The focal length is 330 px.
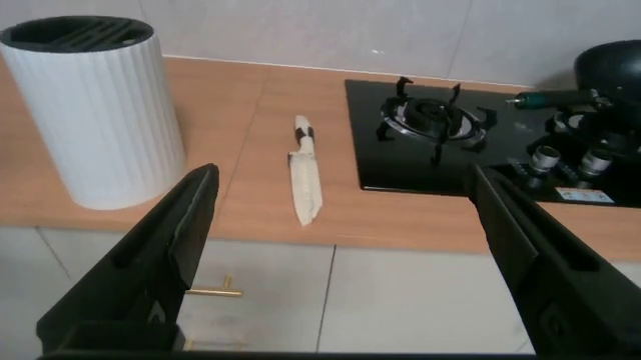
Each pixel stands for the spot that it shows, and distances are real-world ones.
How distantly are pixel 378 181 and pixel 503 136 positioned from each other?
336 millimetres

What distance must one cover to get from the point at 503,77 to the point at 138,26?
2.977 ft

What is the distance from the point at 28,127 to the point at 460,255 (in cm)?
73.6

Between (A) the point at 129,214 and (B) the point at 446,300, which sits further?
(B) the point at 446,300

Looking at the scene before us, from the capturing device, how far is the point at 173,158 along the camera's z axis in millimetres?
451

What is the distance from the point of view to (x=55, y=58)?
29.6 centimetres

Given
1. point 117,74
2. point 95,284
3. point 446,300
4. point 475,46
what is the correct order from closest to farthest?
1. point 95,284
2. point 117,74
3. point 446,300
4. point 475,46

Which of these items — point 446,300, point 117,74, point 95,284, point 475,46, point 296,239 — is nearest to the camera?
point 95,284

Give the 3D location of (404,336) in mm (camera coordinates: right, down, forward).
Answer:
(178, 321, 664)

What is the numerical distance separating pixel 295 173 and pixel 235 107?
0.838 ft

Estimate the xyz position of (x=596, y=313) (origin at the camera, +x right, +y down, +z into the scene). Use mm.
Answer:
(57, 27, 66)

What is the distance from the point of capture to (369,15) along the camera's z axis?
2.636ft

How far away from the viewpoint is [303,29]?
0.826 metres

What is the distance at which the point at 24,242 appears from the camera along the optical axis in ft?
1.412

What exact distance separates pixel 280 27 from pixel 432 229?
2.086 ft

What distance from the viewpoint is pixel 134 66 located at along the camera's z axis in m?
0.349

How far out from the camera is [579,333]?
0.069m

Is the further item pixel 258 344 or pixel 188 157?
pixel 258 344

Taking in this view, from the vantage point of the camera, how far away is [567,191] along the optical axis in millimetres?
543

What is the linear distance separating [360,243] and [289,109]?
0.357 metres

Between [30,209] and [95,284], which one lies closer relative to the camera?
[95,284]

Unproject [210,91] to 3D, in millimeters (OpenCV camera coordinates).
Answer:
(-233, -194, 716)

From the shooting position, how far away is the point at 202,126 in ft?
1.983
